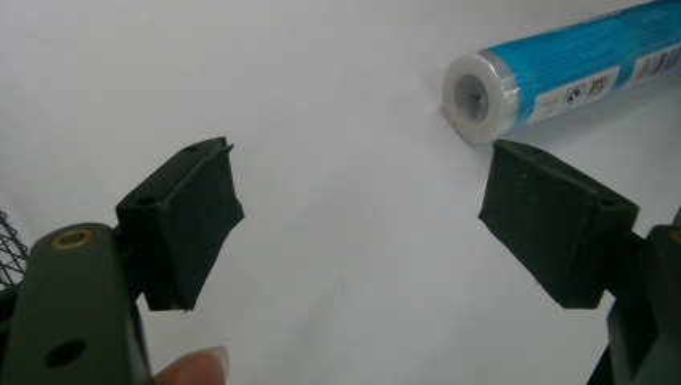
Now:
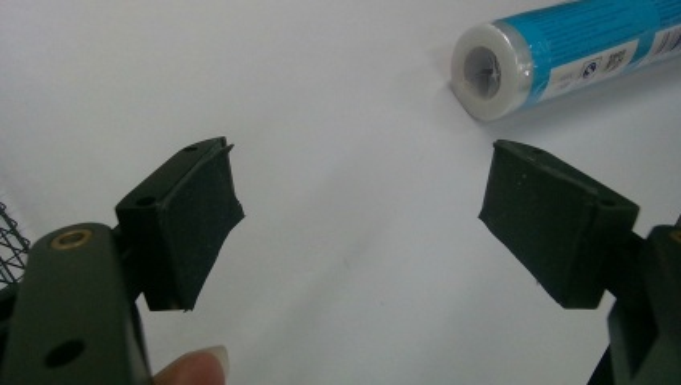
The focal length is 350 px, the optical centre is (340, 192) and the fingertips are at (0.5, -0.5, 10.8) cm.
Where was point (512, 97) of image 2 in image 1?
[499, 122]
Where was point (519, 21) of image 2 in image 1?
[504, 51]
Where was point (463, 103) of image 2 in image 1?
[454, 126]
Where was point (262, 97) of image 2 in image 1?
[261, 109]
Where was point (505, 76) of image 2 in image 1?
[492, 102]
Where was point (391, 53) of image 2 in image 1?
[385, 78]
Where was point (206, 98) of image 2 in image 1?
[205, 108]
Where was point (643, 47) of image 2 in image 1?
[624, 73]
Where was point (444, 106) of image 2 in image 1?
[436, 128]
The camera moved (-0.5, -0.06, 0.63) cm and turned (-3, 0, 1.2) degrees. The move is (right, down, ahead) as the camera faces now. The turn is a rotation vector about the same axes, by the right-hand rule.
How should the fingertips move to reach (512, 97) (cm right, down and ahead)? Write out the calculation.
Match in image 1: (499, 122)
Lens distortion: small
With the camera's turn undone = (499, 122) rotated by (3, 0, -1.2) degrees = (499, 99)
Shift in x = 499 - 512 = -13 px
Pixels from centre = 499 - 340 = 159 px
Depth = (focal length × move right - pixels from centre × move ahead) / shift = (350 × (-0.5) - 159 × 0.63) / (-13) = (-175 - 100.17) / (-13) = -275.17 / (-13) = 21.2 cm
Right of the camera = (x - centre x) × depth / focal length = (512 - 340) × 21.2 / 350 = 10.4 cm
Down from the camera = (y - centre y) × depth / focal length = (97 - 192) × 21.2 / 350 = -5.8 cm
Offset = (right, down, depth) - fingertips = (10.4, -5.8, 21.2) - (0.5, -0.5, 10.8) = (9.9, -5.3, 10.4) cm
Between the fingers? no
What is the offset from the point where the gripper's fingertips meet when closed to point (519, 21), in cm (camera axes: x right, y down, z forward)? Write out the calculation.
Match in image 1: (504, 51)
Lens distortion: small
With the camera's turn undone = (504, 51) rotated by (3, 0, -1.2) degrees = (505, 26)
Shift in x = 505 - 519 = -14 px
Pixels from centre = 505 - 340 = 165 px
Depth = (focal length × move right - pixels from centre × move ahead) / shift = (350 × (-0.5) - 165 × 0.63) / (-14) = (-175 - 103.95) / (-14) = -278.95 / (-14) = 19.9 cm
Right of the camera ≈ 10.3 cm
Down from the camera ≈ -9.9 cm
Offset = (right, down, depth) - fingertips = (10.3, -9.9, 19.9) - (0.5, -0.5, 10.8) = (9.8, -9.4, 9.1) cm
Between the fingers? no
